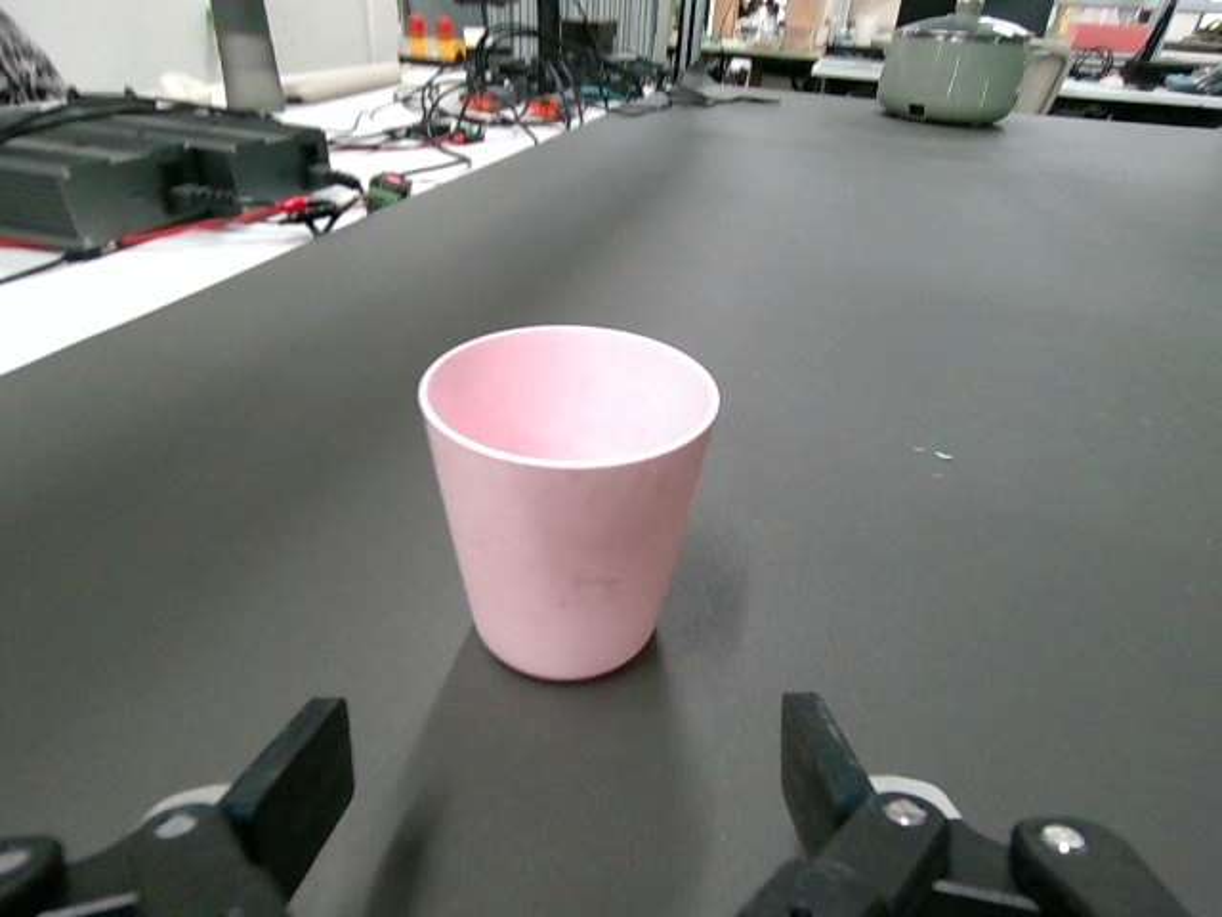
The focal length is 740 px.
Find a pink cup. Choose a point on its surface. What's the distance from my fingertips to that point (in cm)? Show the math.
Where the fingertips would meet: pixel (571, 746), depth ≈ 16.4 cm
Pink cup: pixel (569, 430), depth ≈ 23.0 cm
Ahead = object depth − fingertip depth = 23.0 − 16.4 = 6.6 cm
Right of the fingertips ≈ -0.4 cm
Down from the fingertips ≈ -7.3 cm
Distance = √(ahead² + right² + down²) = √(6.6² + (-0.4)² + (-7.3)²) = 9.8 cm
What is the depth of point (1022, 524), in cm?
28.8
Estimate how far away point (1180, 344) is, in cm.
46.1
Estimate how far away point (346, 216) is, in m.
0.632
